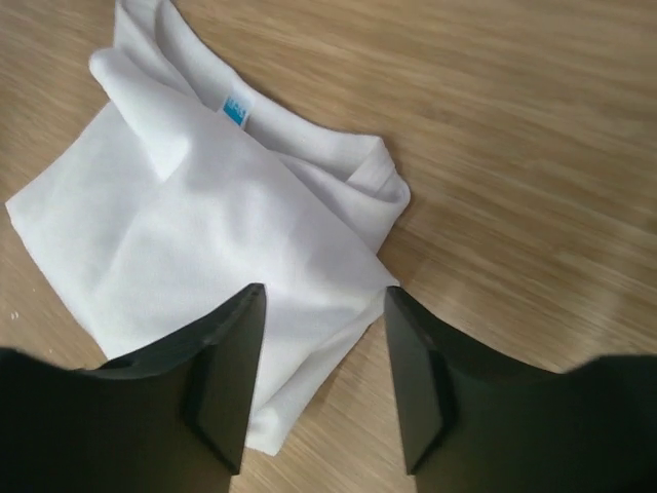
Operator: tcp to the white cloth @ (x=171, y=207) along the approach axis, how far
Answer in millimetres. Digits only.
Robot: 54
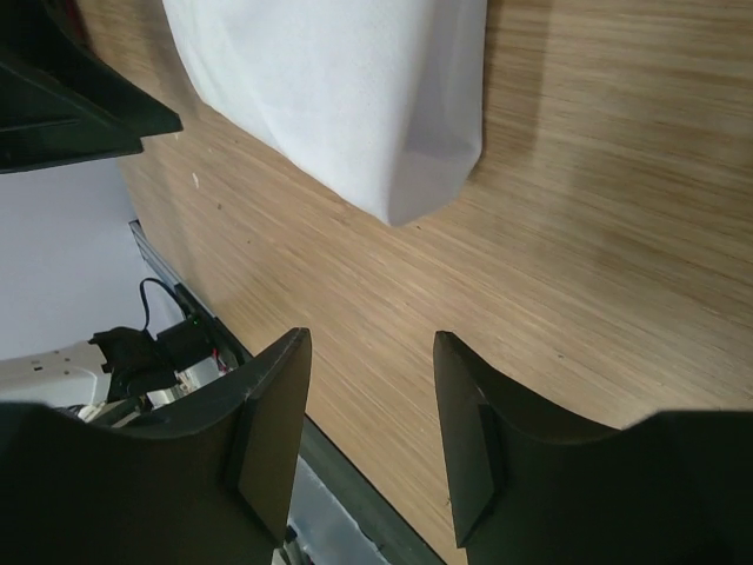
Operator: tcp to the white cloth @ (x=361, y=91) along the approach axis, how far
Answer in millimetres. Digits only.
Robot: 53
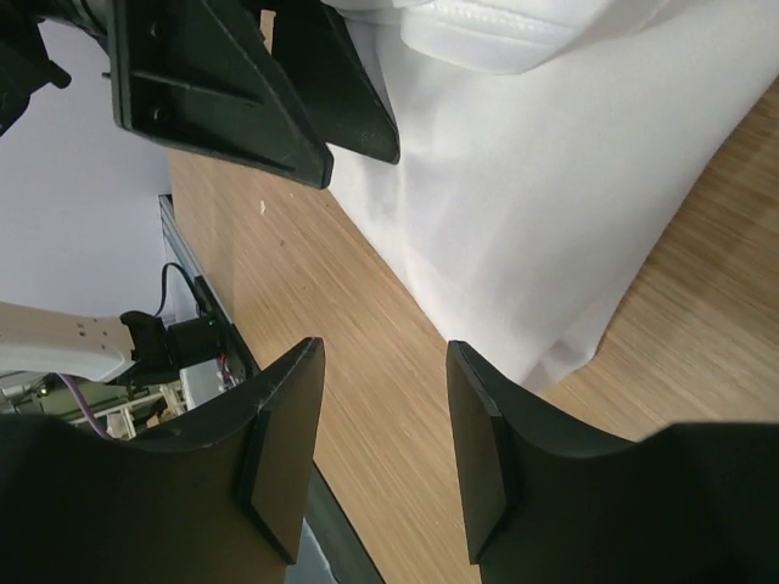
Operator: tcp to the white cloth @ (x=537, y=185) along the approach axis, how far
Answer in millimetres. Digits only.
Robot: 52
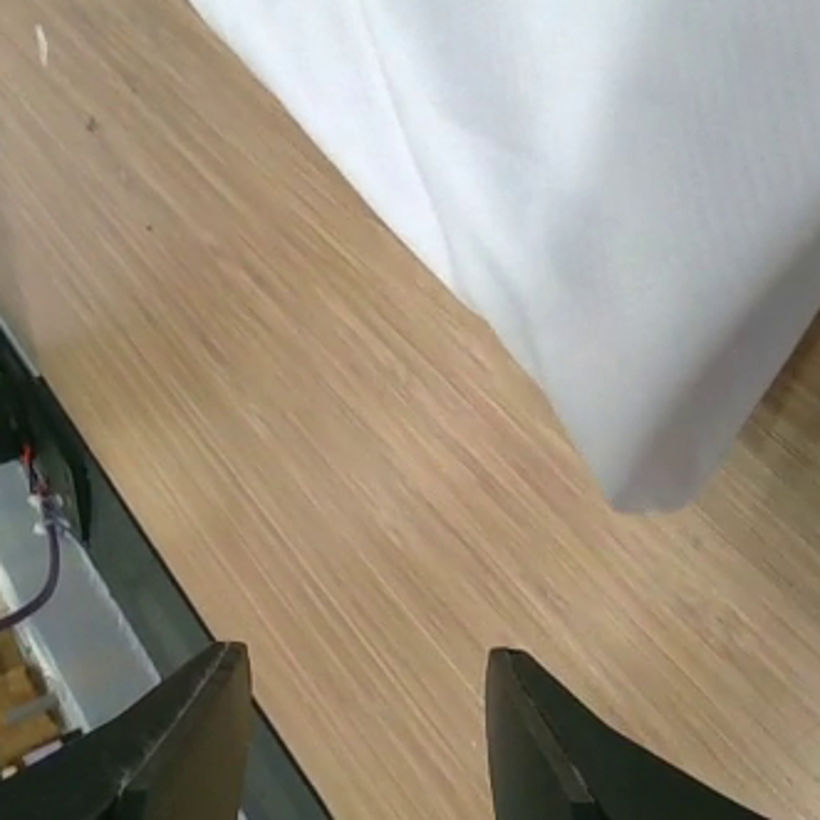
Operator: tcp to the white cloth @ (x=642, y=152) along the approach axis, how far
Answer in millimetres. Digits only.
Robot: 30
